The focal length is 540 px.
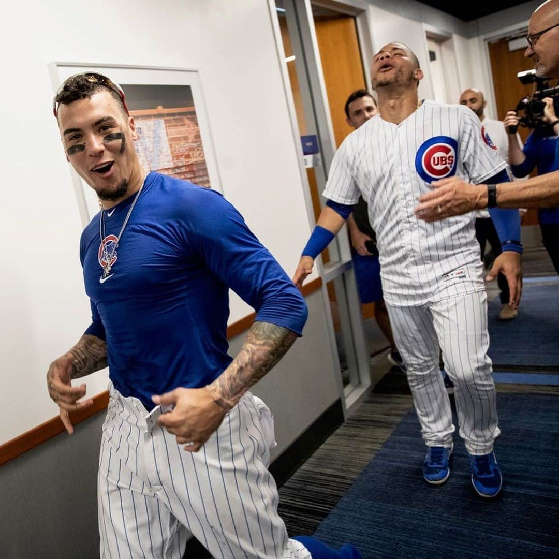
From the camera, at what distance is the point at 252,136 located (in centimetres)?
276

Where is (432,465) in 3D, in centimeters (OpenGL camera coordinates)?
(71, -86, -249)

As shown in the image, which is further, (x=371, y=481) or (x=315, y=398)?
(x=315, y=398)

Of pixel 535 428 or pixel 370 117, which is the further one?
pixel 370 117

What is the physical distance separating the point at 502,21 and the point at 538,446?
22.4 ft

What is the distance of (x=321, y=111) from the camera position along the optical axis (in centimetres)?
352

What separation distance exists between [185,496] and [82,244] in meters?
0.78

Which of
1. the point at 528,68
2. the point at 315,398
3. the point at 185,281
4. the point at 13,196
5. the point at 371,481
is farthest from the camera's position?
the point at 528,68

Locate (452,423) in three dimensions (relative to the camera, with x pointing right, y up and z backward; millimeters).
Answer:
(813, -676, -2529)

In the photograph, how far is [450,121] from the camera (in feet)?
7.40

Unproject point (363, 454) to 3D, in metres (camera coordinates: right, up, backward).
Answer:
(0.45, -0.94, -2.89)

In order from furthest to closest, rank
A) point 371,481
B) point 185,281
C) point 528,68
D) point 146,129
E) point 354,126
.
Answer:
1. point 528,68
2. point 354,126
3. point 371,481
4. point 146,129
5. point 185,281

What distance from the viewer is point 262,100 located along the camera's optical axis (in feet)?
9.36

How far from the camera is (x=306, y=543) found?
1.51 metres

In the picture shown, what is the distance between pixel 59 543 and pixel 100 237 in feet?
3.57

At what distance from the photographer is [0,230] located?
5.49 ft

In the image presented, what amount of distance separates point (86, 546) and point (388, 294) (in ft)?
5.16

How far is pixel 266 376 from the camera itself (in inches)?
108

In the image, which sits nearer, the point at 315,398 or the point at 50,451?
the point at 50,451

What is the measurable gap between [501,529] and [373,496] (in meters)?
0.58

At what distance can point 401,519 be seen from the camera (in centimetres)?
228

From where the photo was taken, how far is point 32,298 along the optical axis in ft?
5.77

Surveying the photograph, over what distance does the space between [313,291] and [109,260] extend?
6.35 ft
